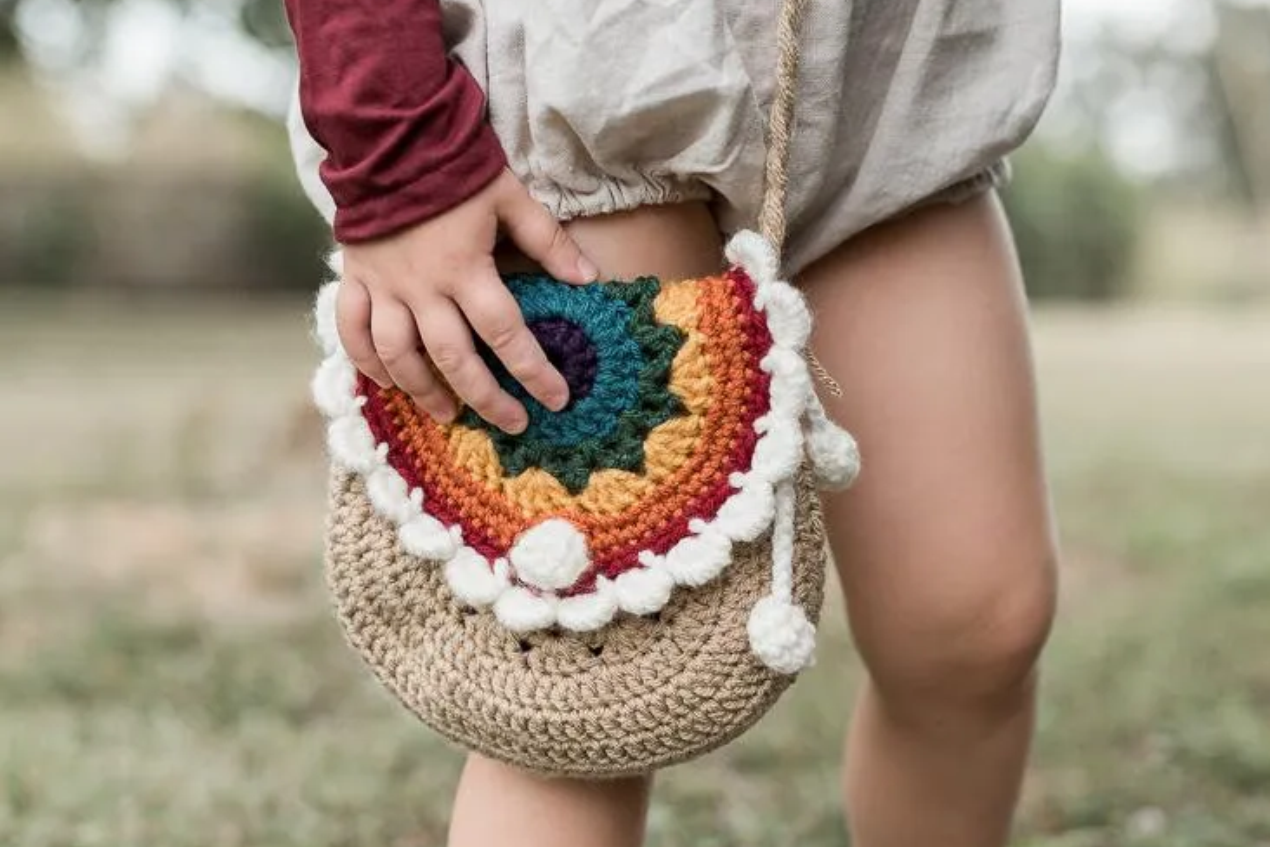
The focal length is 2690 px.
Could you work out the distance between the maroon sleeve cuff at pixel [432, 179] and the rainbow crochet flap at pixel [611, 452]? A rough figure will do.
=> roughly 114 millimeters
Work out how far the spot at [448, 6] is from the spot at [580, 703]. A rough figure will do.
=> About 246 millimeters, straight-line.
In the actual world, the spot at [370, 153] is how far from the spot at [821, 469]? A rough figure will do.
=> It comes to 192 millimeters.
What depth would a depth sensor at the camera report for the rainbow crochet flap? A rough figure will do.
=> 944 millimeters from the camera.
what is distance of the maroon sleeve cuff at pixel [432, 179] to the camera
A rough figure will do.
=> 901 millimeters from the camera.
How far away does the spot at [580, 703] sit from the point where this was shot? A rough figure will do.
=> Roughly 948 millimeters from the viewpoint.
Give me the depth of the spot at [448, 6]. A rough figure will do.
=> The camera is 923 millimeters from the spot at [448, 6].
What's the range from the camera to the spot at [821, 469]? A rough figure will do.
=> The spot at [821, 469] sits about 961 millimeters away.
